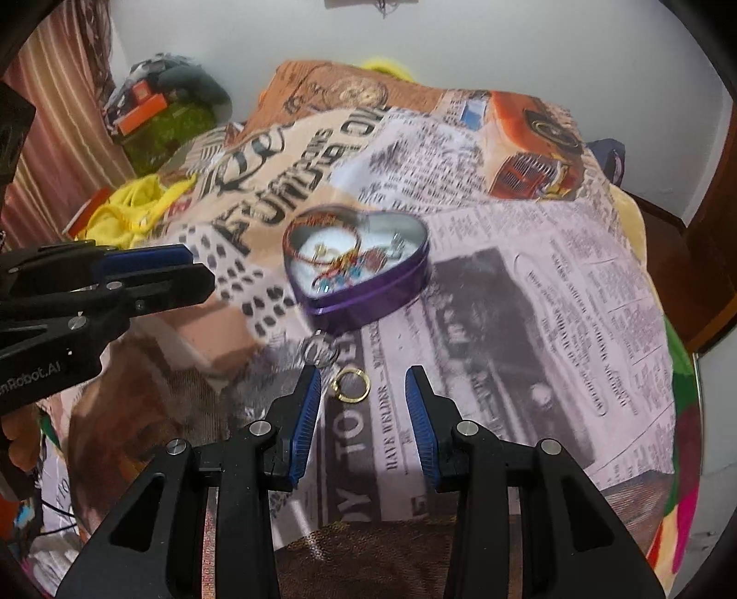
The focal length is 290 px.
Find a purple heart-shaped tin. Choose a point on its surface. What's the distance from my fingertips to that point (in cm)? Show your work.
Where the fingertips would meet: at (361, 382), depth ≈ 12.9 cm
Purple heart-shaped tin: at (369, 300), depth ≈ 16.1 cm
Ahead = object depth − fingertip depth = 16.1 − 12.9 = 3.2 cm
Right of the fingertips ≈ 0.4 cm
Down from the fingertips ≈ -3.9 cm
Distance = √(ahead² + right² + down²) = √(3.2² + 0.4² + (-3.9)²) = 5.1 cm
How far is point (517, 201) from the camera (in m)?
0.234
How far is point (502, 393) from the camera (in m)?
0.130
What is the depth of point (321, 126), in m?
0.306
